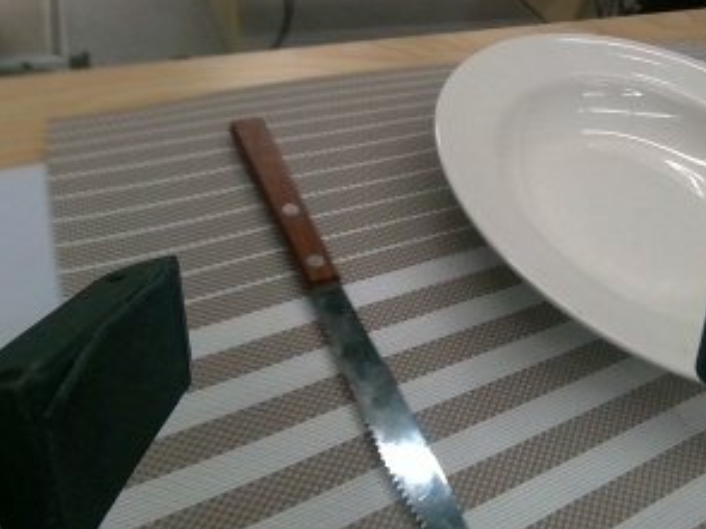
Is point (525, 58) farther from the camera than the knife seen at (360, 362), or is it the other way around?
Point (525, 58)

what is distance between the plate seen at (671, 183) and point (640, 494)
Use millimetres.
161 mm

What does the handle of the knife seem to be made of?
It seems to be made of reddish-brown wood.

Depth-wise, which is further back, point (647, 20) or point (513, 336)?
Point (647, 20)

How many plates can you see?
One plate.

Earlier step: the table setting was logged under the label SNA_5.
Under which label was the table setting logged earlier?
SNA_5

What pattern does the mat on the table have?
It has alternating white and greyish-brown stripes.

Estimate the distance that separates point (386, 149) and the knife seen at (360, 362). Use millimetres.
120 mm

